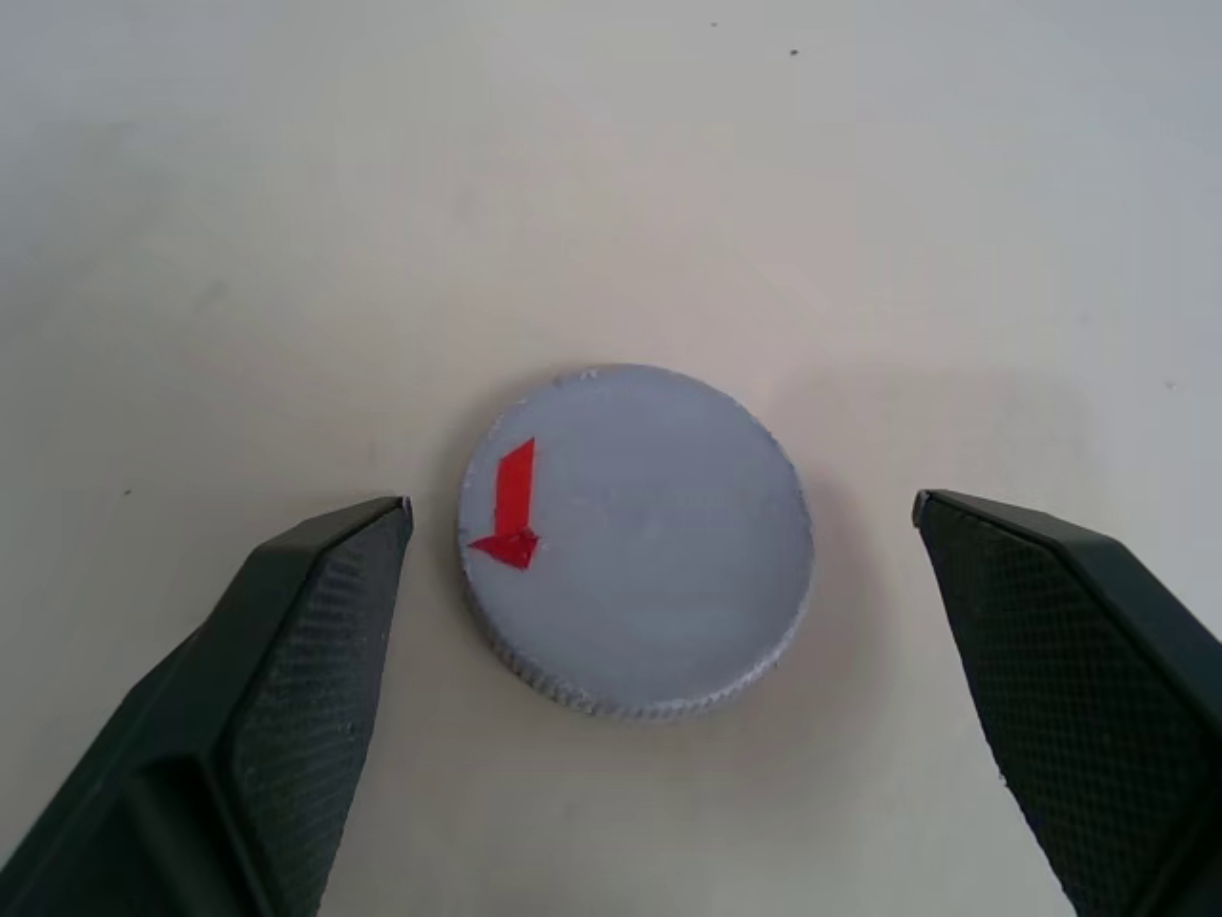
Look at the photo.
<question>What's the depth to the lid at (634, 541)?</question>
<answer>about 9.4 centimeters</answer>
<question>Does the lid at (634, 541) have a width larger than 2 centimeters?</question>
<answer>yes</answer>
